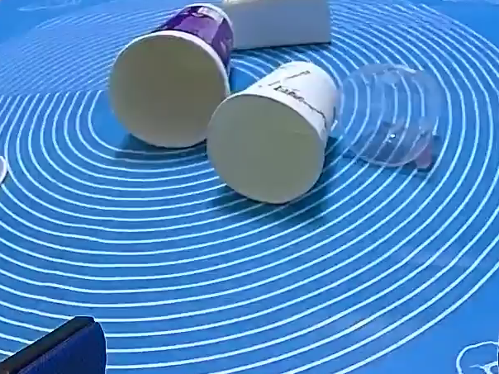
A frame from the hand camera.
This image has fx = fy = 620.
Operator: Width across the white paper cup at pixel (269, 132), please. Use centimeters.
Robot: The white paper cup at pixel (269, 132): about 6.4 cm.
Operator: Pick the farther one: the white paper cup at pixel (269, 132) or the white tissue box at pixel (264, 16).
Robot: Looks like the white tissue box.
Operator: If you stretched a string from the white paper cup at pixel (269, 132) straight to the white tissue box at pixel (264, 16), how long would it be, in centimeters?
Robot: I'd say 20.4 cm.
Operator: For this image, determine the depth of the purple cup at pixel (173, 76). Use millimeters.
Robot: Estimated at 387 mm.
